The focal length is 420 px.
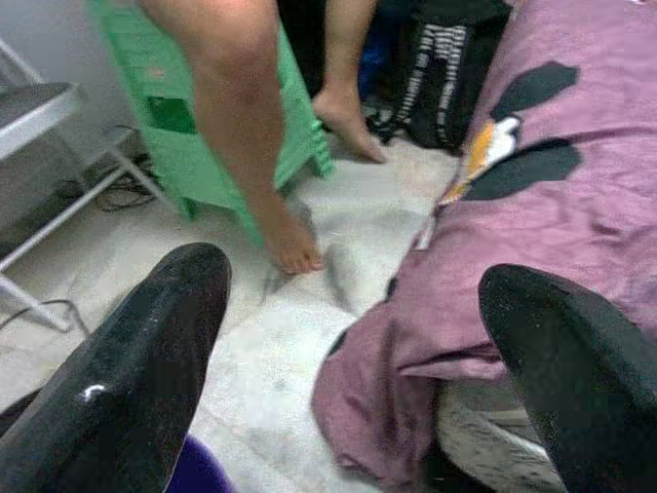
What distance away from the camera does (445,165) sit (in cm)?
102.8

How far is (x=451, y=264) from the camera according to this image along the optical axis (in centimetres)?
29.0

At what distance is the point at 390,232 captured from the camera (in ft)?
2.980

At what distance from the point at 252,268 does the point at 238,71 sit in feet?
1.680

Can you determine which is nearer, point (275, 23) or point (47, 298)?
point (275, 23)

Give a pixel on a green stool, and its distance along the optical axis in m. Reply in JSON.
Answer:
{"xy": [163, 122], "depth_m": 0.893}

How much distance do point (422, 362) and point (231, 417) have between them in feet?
1.763

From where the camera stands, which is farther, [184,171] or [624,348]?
[184,171]

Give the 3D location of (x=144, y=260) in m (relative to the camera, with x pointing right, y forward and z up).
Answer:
(-0.449, 0.996, -0.037)

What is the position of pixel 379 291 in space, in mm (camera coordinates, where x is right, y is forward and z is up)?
(96, 812, -91)

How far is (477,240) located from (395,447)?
317mm

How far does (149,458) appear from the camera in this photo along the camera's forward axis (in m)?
0.064

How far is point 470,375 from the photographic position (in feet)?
0.768

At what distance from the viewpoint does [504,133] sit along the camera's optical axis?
0.414 meters

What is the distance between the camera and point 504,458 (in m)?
0.288

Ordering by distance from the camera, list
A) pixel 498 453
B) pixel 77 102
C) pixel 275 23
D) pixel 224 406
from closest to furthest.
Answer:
pixel 498 453
pixel 275 23
pixel 224 406
pixel 77 102

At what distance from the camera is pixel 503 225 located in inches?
11.61

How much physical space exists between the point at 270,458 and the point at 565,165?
580mm
